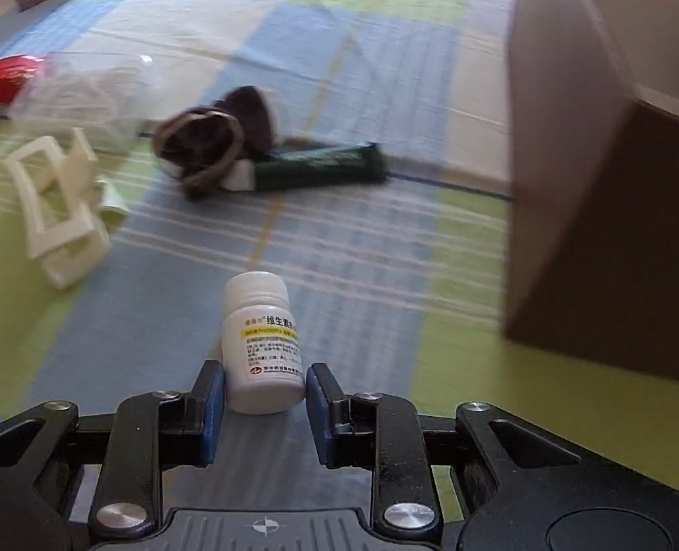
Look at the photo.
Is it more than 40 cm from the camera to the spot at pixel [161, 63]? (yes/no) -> No
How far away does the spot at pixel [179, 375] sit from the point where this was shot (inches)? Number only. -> 7.1
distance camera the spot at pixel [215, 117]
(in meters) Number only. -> 0.204
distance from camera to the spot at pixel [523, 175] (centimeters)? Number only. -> 21.9
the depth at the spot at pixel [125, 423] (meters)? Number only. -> 0.080
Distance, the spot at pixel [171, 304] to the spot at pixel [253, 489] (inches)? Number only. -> 3.4
